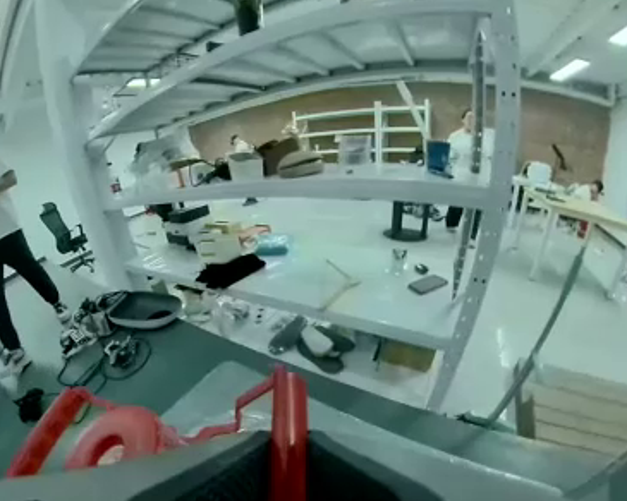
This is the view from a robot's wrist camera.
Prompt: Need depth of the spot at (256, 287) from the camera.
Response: 104.7 centimetres

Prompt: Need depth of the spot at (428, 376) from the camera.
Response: 105.7 centimetres

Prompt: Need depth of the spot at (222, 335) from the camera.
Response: 130.8 centimetres

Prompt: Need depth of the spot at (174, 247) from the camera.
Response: 164.8 centimetres

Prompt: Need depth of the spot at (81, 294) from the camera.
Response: 188.6 centimetres

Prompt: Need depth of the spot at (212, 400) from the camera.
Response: 65.7 centimetres

